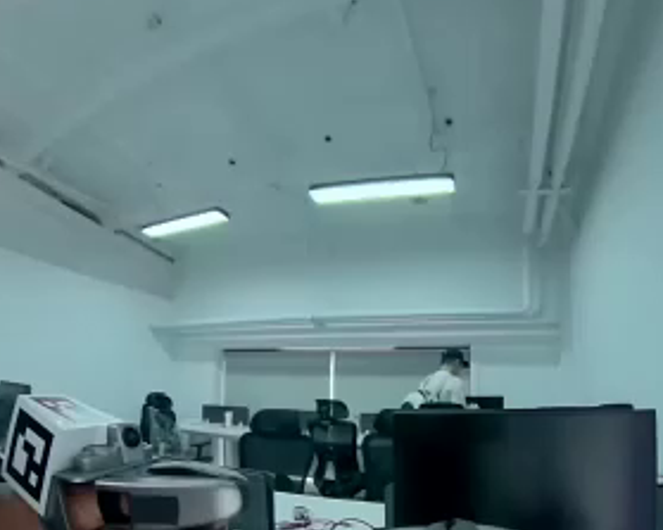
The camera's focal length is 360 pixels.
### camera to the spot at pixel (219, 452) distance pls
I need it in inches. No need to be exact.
156 inches or so.

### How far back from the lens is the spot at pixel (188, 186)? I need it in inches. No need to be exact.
Looks like 165 inches.

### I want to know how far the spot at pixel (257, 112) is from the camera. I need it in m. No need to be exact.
Estimated at 3.10 metres.

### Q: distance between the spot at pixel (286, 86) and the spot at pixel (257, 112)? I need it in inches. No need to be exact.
It comes to 16 inches.

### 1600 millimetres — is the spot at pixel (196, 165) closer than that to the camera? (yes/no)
no

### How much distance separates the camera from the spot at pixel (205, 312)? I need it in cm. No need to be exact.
Its depth is about 494 centimetres.

